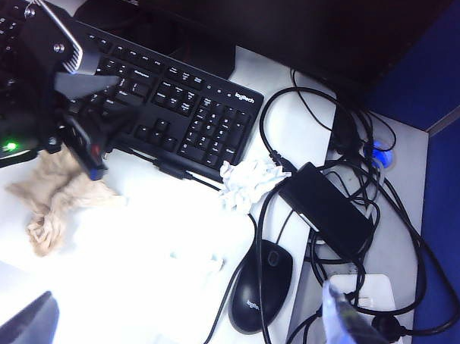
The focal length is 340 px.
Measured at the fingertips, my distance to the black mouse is 33 cm.
